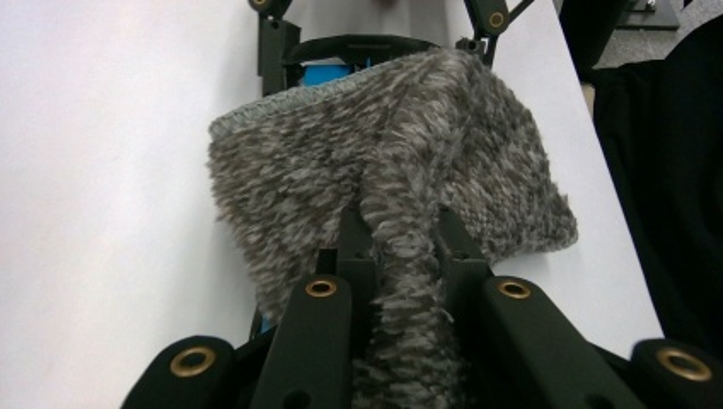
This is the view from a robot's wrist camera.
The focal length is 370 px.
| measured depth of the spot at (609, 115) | 0.281 m |
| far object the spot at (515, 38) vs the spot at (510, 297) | the spot at (515, 38) |
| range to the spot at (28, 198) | 0.159 m |
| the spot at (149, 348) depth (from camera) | 0.134 m |
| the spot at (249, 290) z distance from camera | 0.142 m |
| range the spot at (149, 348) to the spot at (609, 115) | 0.328 m |
